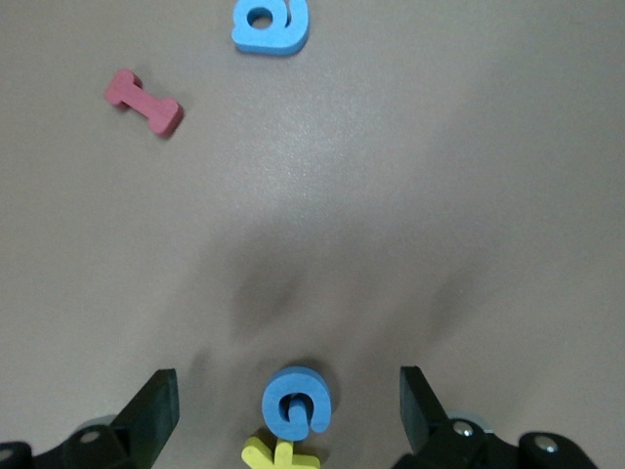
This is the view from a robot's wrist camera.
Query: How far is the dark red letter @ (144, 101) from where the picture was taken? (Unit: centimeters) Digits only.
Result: 16.3
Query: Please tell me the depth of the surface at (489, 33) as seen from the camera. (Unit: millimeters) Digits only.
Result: 167
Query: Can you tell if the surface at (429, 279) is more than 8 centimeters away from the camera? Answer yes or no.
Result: yes
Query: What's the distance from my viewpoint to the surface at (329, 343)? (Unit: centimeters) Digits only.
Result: 17.3
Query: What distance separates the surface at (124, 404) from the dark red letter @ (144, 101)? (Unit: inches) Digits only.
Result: 5.4
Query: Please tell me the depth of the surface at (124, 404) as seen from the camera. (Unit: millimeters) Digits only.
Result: 175
